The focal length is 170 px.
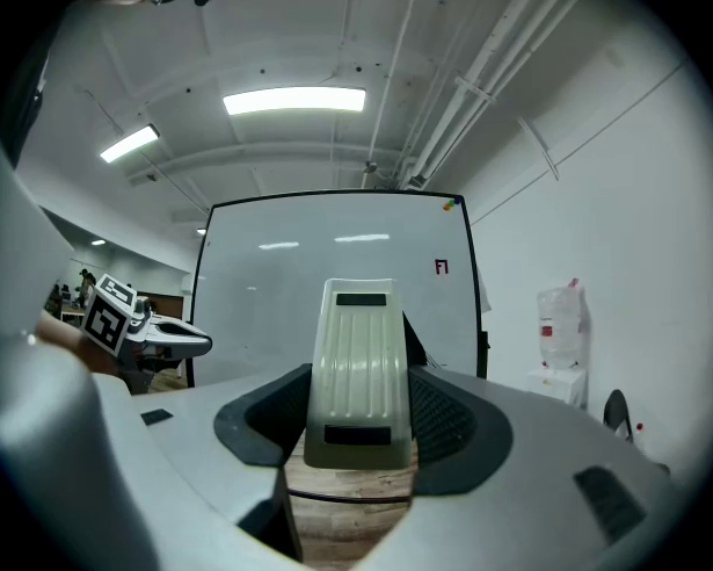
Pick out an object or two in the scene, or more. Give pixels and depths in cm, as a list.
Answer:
- cream eraser (358,374): 8.8 cm

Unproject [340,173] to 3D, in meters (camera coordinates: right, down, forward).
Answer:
(-0.267, -1.835, 2.575)

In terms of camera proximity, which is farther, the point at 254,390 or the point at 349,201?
the point at 349,201

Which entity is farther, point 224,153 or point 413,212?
point 224,153

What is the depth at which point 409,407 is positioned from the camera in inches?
3.10

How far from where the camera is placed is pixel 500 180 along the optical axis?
3.906 feet

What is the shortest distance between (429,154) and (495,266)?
128.6 cm

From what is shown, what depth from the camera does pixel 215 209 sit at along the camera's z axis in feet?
2.28

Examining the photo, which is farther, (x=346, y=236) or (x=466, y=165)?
(x=466, y=165)

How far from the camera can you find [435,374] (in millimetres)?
73

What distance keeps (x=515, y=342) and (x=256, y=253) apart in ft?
5.97

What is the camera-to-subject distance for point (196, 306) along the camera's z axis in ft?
2.04

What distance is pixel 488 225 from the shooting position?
1411mm

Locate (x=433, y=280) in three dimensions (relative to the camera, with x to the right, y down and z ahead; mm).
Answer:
(279, -19, 608)

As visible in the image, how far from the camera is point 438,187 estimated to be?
2246 mm

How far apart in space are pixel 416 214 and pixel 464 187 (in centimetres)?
172.4

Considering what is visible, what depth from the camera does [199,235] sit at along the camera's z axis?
144.47 inches

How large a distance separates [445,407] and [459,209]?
0.81 m
